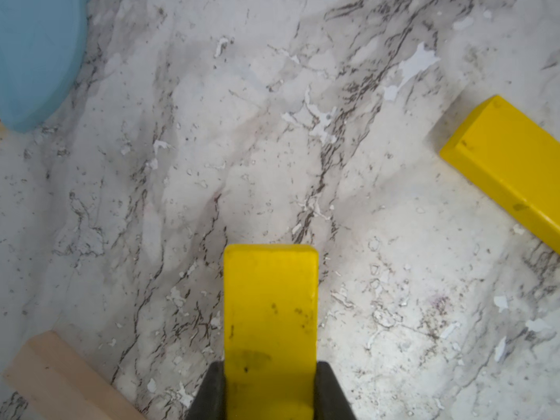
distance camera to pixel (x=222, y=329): 14.2 cm
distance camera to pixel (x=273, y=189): 14.6 cm
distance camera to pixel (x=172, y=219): 14.6 cm
